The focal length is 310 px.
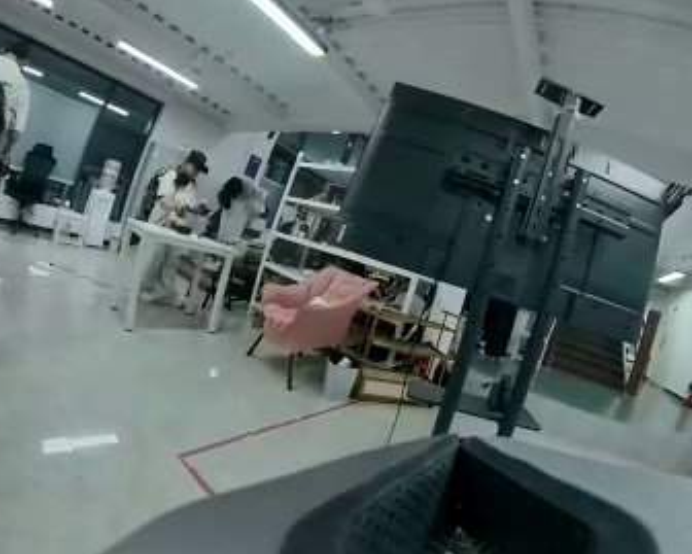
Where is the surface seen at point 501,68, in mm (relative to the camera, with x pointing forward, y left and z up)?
(2067, -1116, 1733)

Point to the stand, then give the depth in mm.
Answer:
[480,297], 842 mm

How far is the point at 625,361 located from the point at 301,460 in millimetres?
4306

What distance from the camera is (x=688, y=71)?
1040 millimetres

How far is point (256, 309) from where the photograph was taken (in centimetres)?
380.3

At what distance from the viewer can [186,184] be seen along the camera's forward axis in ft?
9.918

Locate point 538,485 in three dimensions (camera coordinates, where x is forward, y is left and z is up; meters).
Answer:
(0.060, -0.046, -0.055)

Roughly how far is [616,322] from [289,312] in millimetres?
2022

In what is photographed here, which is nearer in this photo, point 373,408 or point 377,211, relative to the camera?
point 377,211

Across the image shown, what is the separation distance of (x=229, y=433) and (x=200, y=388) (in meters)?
0.488

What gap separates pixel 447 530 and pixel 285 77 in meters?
4.439

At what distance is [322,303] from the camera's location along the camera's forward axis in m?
2.579

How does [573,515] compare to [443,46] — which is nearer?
[573,515]

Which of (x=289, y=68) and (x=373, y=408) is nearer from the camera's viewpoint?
(x=373, y=408)

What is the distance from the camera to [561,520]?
0.048 meters

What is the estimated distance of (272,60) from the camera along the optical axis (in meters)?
3.354

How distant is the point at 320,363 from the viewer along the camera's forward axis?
110.61 inches

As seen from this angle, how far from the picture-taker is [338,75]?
2.932m
